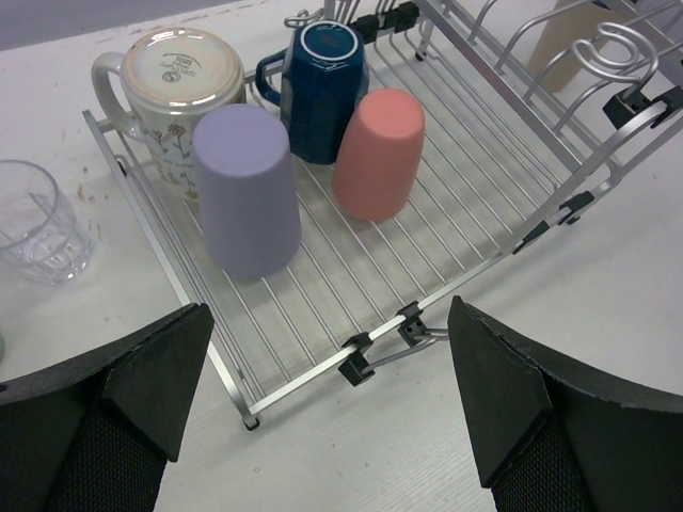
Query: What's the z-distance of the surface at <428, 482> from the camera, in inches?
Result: Approximately 13.9 inches.
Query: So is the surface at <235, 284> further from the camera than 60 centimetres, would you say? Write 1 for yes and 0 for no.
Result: 0
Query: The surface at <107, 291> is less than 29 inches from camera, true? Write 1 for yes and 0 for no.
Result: 1
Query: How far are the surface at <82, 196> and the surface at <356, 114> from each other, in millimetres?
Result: Approximately 300 millimetres.
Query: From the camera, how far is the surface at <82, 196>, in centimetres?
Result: Approximately 42.2 centimetres.
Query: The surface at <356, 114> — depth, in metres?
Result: Approximately 0.322 metres.
